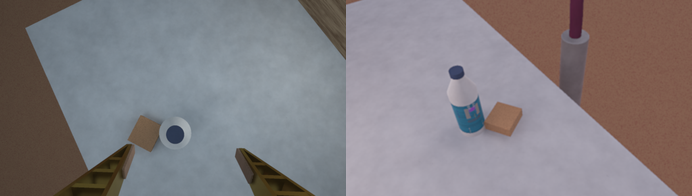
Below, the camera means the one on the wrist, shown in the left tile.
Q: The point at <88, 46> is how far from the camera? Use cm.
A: It's about 48.6 cm away.
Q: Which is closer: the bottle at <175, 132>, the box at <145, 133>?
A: The bottle is closer to the camera.
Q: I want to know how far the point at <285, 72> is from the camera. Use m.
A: 0.464 m.
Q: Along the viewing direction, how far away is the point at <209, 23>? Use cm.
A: Looks like 49.3 cm.
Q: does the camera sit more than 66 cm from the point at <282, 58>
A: no
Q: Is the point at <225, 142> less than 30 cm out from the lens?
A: no
